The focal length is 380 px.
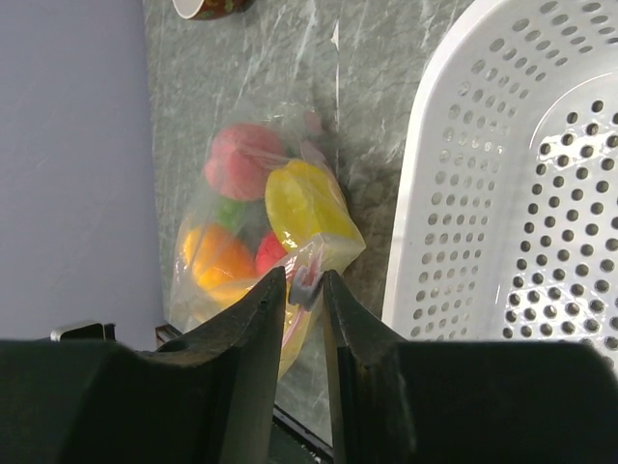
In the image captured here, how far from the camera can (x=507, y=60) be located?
18.8cm

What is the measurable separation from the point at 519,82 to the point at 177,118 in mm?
549

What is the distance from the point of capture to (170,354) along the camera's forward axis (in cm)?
6.5

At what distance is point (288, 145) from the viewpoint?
13.77 inches

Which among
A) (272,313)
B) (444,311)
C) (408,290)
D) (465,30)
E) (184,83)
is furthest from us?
(184,83)

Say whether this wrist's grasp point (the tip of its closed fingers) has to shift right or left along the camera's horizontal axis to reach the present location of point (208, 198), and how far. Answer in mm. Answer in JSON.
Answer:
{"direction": "left", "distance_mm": 99}

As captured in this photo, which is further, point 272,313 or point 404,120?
point 404,120

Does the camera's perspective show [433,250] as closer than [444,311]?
Yes

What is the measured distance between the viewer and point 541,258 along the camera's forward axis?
23.2cm

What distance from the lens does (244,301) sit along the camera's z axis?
0.105 m

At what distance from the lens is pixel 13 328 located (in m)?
0.633

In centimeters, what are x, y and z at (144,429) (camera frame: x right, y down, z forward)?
(-1.9, 2.2, 4.2)

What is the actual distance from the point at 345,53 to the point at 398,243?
8.27 inches

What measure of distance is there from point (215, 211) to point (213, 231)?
20 millimetres

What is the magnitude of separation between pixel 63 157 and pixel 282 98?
1.573 feet

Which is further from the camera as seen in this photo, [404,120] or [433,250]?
[404,120]

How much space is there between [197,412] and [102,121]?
0.779 m

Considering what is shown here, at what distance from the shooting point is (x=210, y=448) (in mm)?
63

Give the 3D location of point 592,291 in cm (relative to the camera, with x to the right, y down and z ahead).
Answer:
(15.5, 3.5, 21.1)

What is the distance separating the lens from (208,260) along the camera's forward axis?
1.197 ft

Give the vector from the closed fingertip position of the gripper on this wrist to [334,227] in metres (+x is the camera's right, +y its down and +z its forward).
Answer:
(0.019, -0.020, 0.134)

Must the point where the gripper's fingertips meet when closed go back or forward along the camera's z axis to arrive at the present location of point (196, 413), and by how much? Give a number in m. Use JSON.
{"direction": "back", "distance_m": 0.095}

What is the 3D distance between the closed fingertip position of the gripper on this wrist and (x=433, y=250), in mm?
101

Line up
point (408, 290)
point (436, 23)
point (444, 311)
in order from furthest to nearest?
point (436, 23)
point (444, 311)
point (408, 290)

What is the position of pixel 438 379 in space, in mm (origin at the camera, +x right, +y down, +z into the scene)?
(10, 13, 32)

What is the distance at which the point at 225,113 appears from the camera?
1.651 ft
